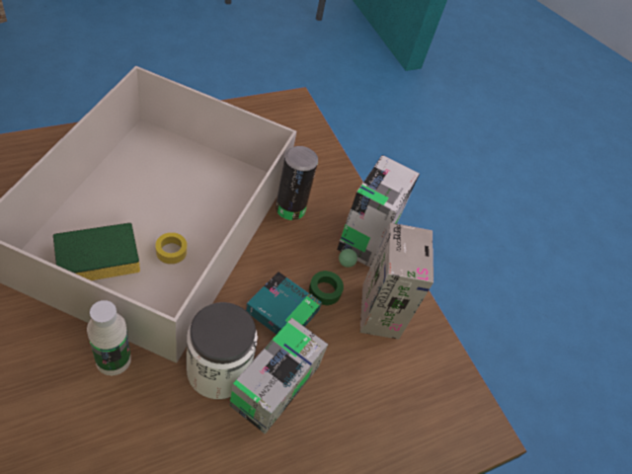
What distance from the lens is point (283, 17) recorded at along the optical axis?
248.8 cm

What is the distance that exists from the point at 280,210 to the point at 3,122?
130.0 cm

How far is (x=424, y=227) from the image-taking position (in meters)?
1.930

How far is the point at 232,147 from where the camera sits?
1.080m

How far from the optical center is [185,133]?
1.101 meters

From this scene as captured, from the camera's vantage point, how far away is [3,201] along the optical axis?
823 millimetres

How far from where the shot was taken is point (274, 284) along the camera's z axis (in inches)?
36.39

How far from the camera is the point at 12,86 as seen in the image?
198.9cm

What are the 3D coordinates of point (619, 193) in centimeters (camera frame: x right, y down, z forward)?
(110.5, -16.0, 219.4)

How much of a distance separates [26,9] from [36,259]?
184.5cm

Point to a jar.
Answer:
(219,348)

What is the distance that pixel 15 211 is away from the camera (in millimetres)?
858

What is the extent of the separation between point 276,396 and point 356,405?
0.484ft

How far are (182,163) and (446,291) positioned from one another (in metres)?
1.001

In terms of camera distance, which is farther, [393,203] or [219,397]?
[393,203]

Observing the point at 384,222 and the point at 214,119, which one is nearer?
the point at 384,222

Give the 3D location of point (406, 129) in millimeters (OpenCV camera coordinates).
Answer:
(330, -391, 2199)

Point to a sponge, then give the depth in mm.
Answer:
(98, 252), 893 mm

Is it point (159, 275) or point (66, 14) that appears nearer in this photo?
point (159, 275)
